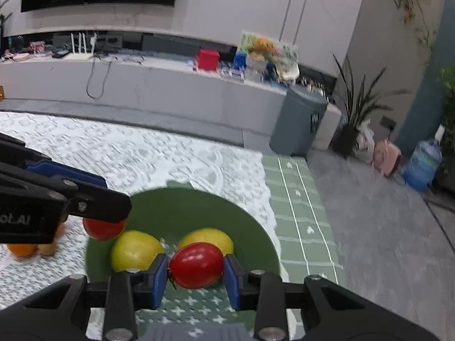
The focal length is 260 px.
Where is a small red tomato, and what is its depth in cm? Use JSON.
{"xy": [197, 266], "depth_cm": 14.3}
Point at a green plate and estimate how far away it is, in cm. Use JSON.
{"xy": [168, 213], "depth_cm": 33.0}
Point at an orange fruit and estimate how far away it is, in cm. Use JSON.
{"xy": [21, 250], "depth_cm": 27.4}
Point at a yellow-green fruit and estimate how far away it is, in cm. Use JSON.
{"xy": [135, 249], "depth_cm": 26.8}
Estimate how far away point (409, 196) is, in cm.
147.1
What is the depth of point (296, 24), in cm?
135.1
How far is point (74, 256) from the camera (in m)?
0.31
